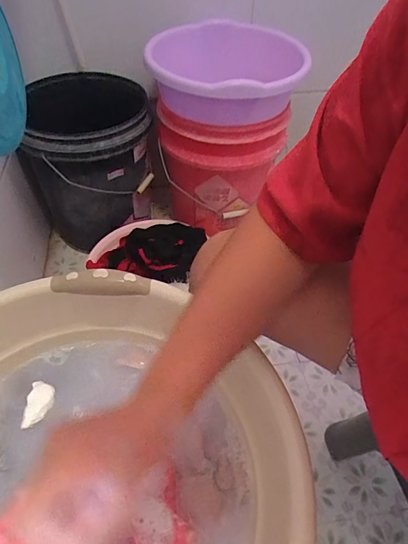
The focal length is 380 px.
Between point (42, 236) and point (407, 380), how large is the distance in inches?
36.36

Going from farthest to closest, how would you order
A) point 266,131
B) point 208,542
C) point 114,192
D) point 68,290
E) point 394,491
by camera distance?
point 114,192 → point 266,131 → point 394,491 → point 68,290 → point 208,542

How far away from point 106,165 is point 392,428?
2.490ft

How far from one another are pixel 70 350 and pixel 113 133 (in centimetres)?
51.2

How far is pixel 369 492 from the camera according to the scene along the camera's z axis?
0.697m

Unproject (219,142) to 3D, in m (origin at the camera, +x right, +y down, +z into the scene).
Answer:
(0.034, -0.277, 0.807)

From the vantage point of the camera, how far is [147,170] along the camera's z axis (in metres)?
0.963

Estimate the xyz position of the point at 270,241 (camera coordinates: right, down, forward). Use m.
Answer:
(0.057, -0.026, 0.325)

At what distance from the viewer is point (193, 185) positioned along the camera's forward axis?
93.2 cm

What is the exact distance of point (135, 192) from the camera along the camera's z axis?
96.0cm

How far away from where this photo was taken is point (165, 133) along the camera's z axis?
857mm

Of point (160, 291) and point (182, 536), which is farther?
point (160, 291)

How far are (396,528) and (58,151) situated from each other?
97.5 centimetres

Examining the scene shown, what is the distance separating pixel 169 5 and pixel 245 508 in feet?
4.014

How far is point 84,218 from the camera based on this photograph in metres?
0.956

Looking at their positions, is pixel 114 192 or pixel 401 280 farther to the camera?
pixel 114 192

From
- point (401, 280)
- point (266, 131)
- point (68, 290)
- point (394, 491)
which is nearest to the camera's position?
point (401, 280)

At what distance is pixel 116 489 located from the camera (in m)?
0.221

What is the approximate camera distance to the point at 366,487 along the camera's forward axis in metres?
0.703

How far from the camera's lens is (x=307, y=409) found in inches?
31.40

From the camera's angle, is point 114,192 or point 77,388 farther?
point 114,192

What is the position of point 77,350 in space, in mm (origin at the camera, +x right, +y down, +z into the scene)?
(-168, 104, 499)

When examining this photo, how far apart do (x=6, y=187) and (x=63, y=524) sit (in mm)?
813
